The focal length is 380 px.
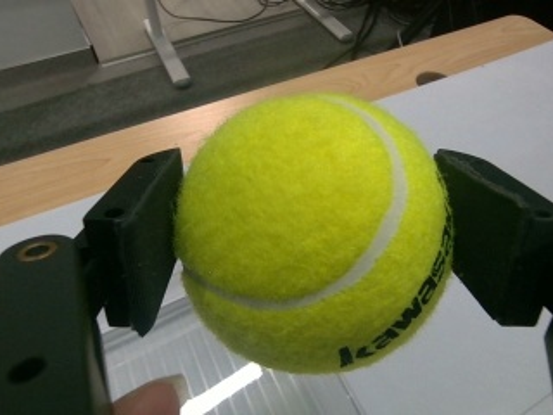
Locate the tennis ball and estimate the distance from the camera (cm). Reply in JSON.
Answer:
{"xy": [313, 229], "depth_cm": 7.6}

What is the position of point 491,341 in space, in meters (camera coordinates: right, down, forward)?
(0.153, 0.095, 0.262)

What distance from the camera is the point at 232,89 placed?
5.039ft

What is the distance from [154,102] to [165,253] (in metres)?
1.510

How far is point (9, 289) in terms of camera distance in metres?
0.065

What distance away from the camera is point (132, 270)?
0.079 meters

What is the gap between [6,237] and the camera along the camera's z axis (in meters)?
0.312

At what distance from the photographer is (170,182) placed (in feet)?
0.324

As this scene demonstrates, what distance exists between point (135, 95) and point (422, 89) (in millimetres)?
1321

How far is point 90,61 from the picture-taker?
5.272 feet

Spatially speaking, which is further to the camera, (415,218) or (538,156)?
(538,156)

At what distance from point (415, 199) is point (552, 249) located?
0.094 ft

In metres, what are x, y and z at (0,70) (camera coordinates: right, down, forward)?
(-1.088, -0.543, 1.490)

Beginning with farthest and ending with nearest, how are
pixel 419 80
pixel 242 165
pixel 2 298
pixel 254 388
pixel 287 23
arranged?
1. pixel 287 23
2. pixel 419 80
3. pixel 254 388
4. pixel 242 165
5. pixel 2 298

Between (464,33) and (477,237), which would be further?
(464,33)

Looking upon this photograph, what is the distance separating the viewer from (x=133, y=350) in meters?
0.254

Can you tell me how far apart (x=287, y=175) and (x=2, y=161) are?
151.4 centimetres

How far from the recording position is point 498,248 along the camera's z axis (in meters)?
0.082
